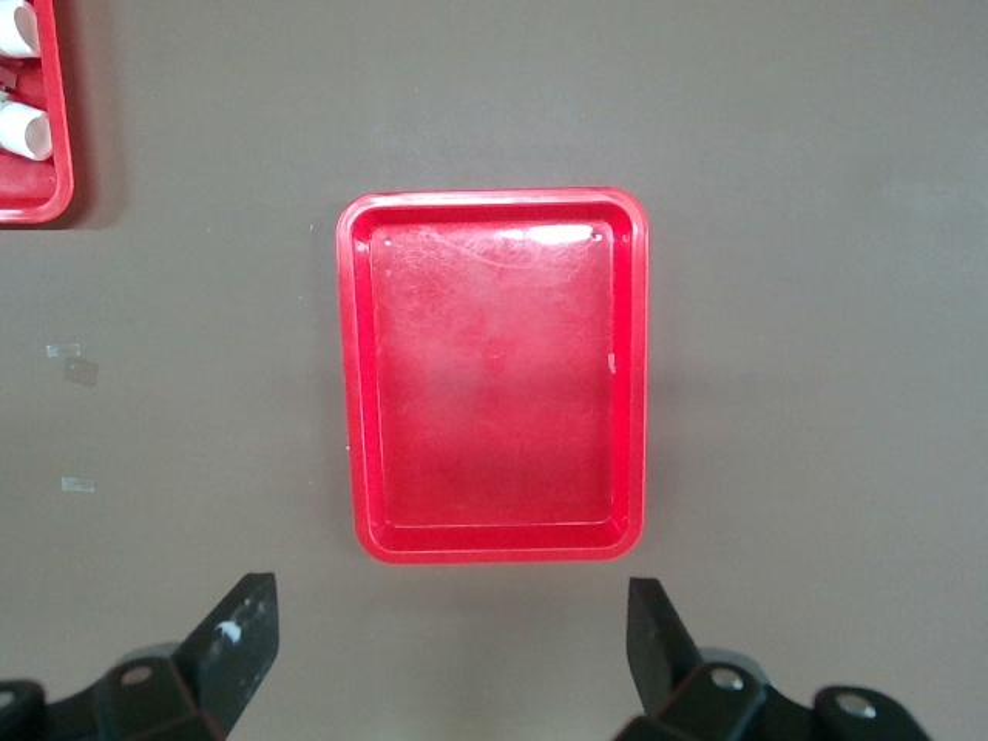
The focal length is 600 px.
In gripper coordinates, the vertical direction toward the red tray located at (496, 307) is up.
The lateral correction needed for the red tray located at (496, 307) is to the right.
